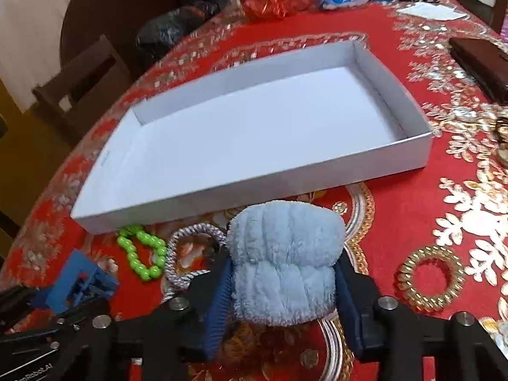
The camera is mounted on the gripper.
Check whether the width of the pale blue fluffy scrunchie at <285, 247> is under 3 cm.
nope
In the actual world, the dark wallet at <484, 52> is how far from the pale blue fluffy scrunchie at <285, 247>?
about 37.9 cm
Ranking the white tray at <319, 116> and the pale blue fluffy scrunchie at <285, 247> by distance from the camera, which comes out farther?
the white tray
